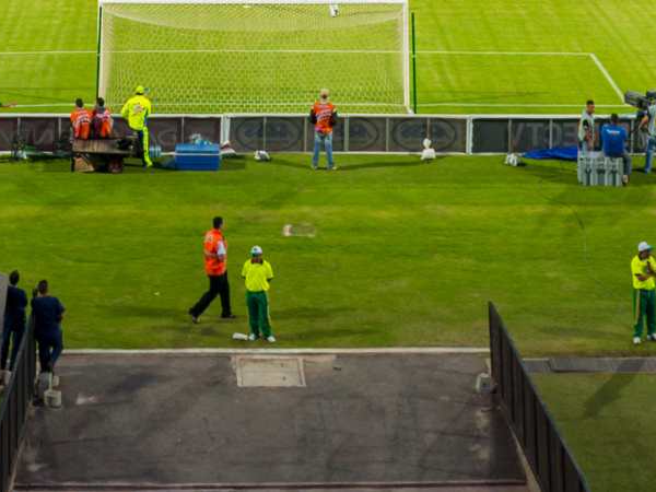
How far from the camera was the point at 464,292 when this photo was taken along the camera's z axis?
3037cm

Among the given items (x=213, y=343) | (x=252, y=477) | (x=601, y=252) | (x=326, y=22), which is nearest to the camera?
(x=252, y=477)

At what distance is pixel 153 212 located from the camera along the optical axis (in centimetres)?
3581

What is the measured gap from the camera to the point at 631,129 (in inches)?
1683

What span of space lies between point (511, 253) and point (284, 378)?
29.7 feet

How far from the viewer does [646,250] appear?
26.7 meters

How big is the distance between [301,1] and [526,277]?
63.6ft

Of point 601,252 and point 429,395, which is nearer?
point 429,395

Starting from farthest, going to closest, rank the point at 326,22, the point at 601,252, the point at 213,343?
the point at 326,22 > the point at 601,252 > the point at 213,343

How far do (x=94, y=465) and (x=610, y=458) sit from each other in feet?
19.8

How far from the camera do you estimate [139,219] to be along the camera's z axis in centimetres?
3527

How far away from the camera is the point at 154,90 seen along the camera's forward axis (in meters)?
47.5

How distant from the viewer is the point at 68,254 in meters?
32.5

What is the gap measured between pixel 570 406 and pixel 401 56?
25.3 meters

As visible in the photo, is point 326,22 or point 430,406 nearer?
point 430,406

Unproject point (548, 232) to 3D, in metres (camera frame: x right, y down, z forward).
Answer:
(4.01, -0.25, 34.61)

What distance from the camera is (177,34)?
2034 inches

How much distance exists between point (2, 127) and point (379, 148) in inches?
334

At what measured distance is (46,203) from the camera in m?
36.5

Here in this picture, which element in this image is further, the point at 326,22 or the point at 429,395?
the point at 326,22

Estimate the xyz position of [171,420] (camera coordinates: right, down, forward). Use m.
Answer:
(-1.95, 2.16, 23.30)

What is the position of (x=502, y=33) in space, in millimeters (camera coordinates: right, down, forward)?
(5140, -6282, 56020)

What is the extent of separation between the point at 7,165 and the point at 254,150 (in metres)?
5.57
